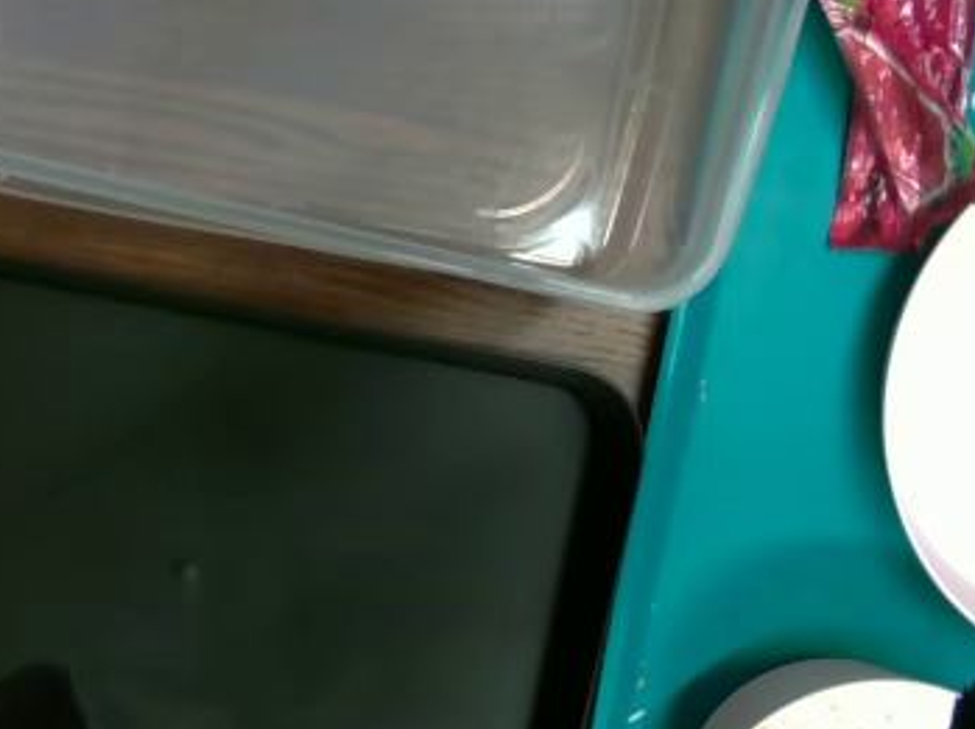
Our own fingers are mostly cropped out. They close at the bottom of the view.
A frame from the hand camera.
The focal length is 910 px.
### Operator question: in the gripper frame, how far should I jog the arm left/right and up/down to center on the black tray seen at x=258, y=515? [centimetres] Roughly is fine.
Left 9 centimetres, down 10 centimetres.

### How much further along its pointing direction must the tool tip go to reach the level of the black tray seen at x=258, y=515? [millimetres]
185 millimetres.

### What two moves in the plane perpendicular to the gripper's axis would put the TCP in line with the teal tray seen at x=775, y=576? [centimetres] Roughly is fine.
Right 9 centimetres, down 12 centimetres.

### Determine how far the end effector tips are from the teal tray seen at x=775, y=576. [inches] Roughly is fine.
9 inches.

